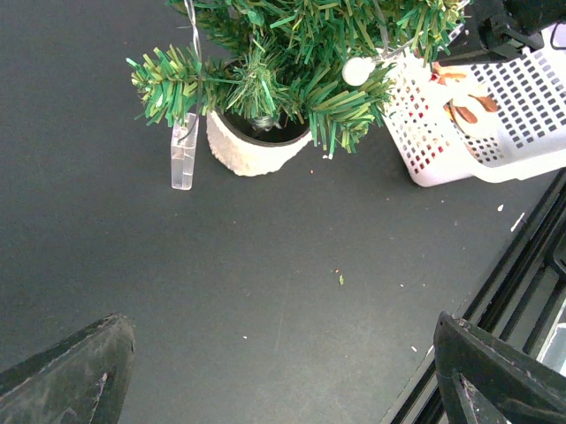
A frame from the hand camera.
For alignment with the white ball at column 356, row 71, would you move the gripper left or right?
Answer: For the white ball at column 356, row 71, it's right.
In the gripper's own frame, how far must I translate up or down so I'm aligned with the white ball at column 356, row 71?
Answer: Go 6.0 centimeters up.
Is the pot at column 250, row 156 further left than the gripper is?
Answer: yes
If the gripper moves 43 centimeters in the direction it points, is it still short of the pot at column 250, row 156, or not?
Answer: no
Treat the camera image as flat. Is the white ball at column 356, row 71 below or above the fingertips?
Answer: In the camera image, the white ball at column 356, row 71 is above the fingertips.
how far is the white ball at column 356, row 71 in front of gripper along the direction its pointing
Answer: 13.8 centimeters from the fingertips.
